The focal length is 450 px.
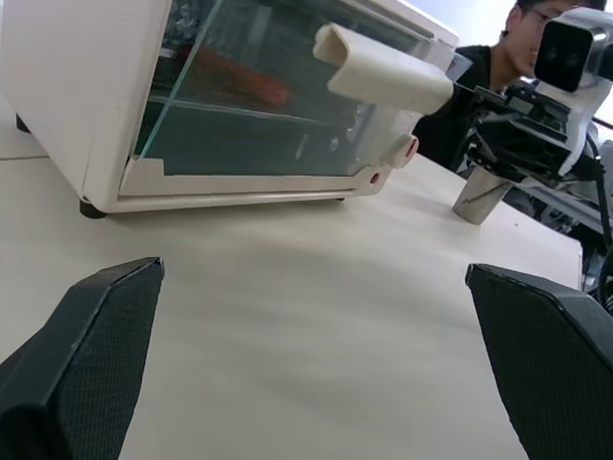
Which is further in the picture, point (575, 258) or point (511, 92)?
point (575, 258)

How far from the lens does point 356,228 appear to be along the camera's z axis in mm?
435

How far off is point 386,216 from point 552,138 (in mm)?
194

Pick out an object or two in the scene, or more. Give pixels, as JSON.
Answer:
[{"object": "person", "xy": [513, 39]}]

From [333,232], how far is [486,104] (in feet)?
0.53

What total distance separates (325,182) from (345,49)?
160mm

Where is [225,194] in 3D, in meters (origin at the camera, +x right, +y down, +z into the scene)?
(-0.058, -0.025, 0.321)

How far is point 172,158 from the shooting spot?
0.27 metres

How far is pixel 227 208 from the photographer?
0.36m

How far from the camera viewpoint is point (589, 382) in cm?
6.6

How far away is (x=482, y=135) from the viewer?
0.35 m

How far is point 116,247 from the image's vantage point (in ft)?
0.87

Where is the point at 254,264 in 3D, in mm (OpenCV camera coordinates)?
(-36, 24, 313)

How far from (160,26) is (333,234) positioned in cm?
23.9

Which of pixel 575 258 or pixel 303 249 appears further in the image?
pixel 575 258

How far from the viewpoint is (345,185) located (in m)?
0.43

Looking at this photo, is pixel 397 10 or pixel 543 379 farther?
pixel 397 10

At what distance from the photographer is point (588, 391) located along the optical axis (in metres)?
0.07
